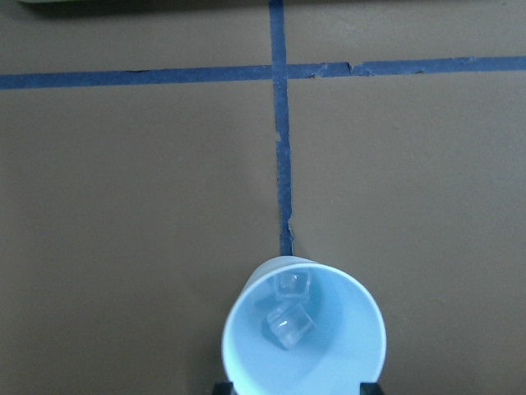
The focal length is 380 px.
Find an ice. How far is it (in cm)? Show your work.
Position in the image: (289, 321)
Endpoints: (278, 307), (301, 337)
Span in pixels = sqrt((301 - 278)**2 + (337 - 307)**2) = 38 px
Real span ~ 2.5 cm
Depth = focal length * real span / span in pixels = 380 * 2.5 / 38 = 25.0 cm
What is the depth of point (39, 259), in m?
0.26
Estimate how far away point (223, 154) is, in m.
0.26
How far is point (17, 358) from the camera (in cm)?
25.4
